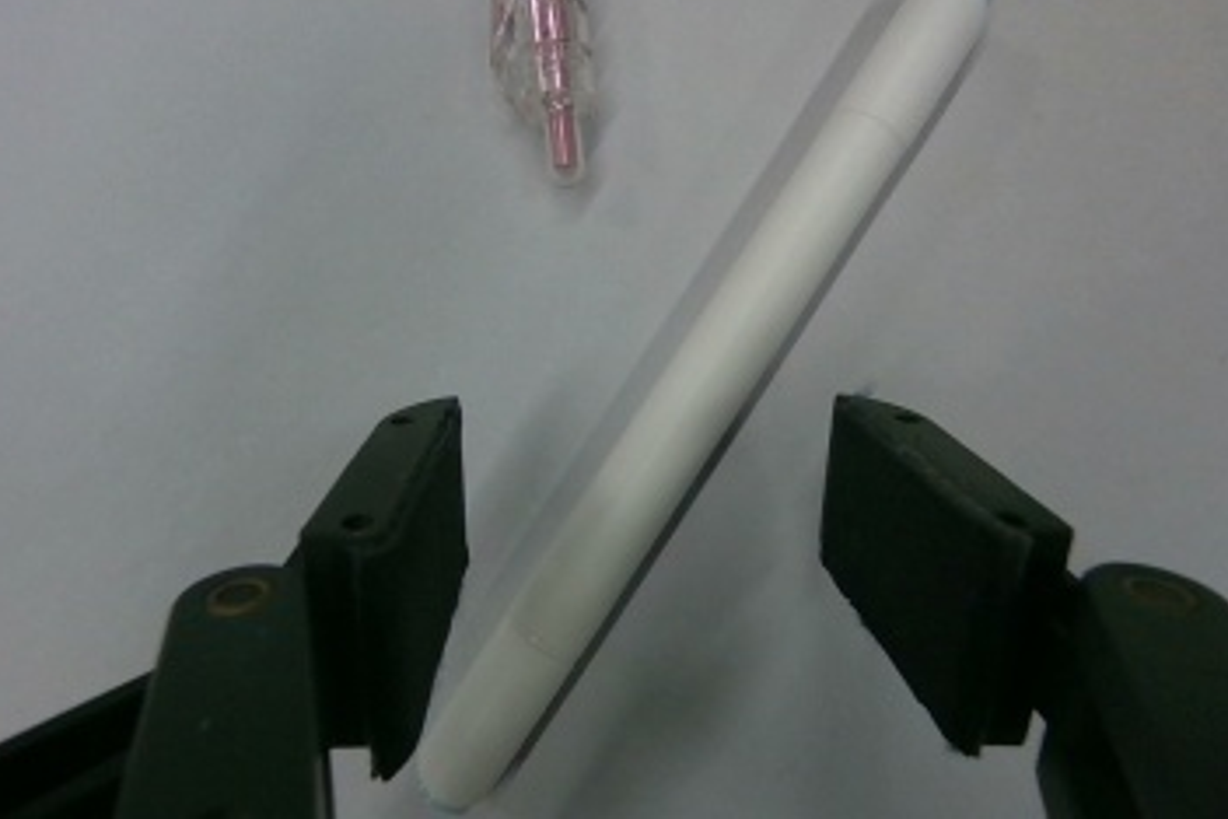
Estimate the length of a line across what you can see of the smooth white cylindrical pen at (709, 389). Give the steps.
True span ~ 1.3 cm
Endpoints: (669, 363), (739, 409)
Span in the image = sqrt((739 - 669)**2 + (409 - 363)**2) = 84 px
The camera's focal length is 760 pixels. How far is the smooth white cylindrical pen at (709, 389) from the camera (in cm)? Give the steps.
Depth = focal length * true span / span in the image = 760 * 1.3 / 84 = 11.8 cm
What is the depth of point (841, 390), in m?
0.12
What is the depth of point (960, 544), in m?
0.07
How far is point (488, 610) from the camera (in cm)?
12.2
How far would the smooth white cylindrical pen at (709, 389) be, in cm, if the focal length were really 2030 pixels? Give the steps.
Depth = focal length * true span / span in the image = 2030 * 1.3 / 84 = 31.4 cm
